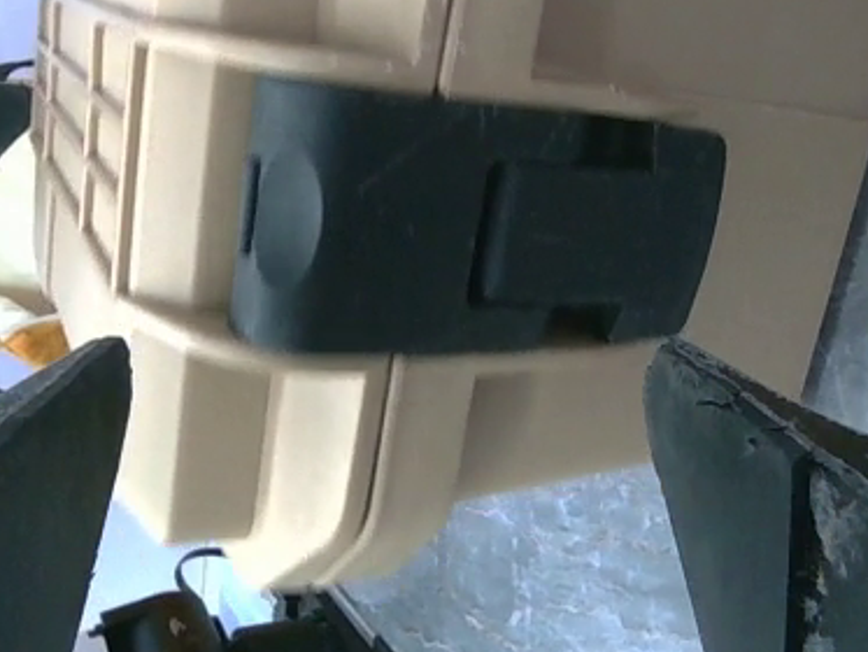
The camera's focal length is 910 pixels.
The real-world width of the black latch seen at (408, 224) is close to 0.05 m.
